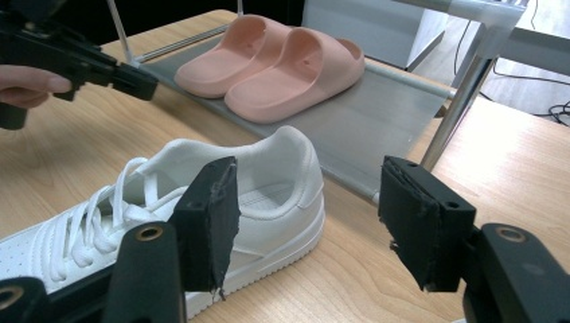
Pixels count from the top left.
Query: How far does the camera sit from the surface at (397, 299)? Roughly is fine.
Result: From the viewpoint of this photo, the surface at (397, 299) is 232 millimeters away.
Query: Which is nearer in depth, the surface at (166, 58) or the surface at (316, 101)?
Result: Of the two, the surface at (166, 58) and the surface at (316, 101), the one nearest the camera is the surface at (316, 101).
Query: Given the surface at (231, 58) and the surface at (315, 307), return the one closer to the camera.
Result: Of the surface at (231, 58) and the surface at (315, 307), the one in front from the camera's view is the surface at (315, 307).
